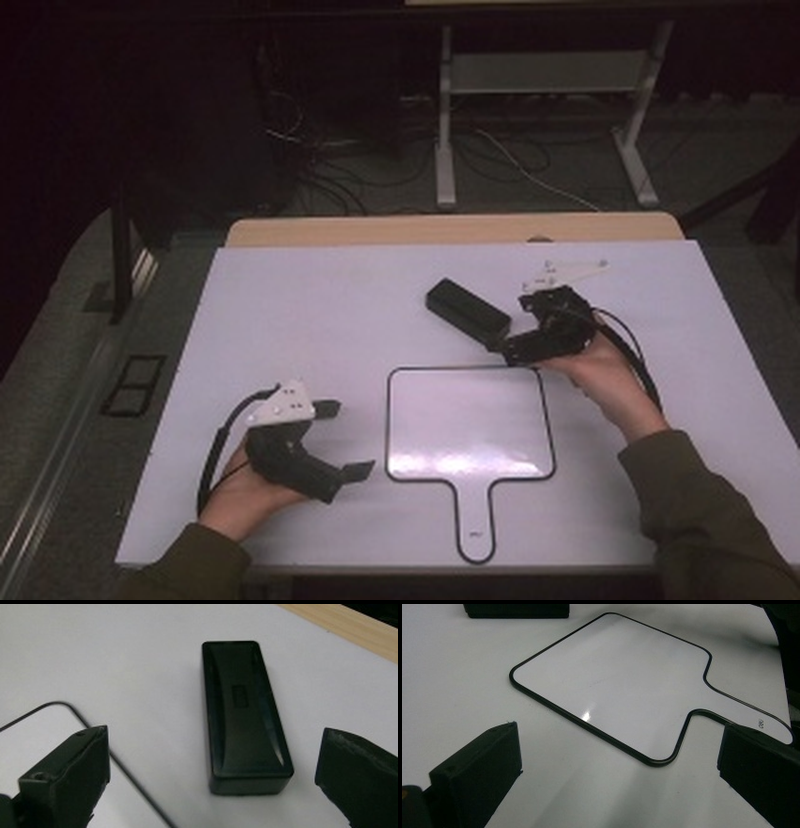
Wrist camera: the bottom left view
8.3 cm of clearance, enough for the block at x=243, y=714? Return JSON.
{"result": true}
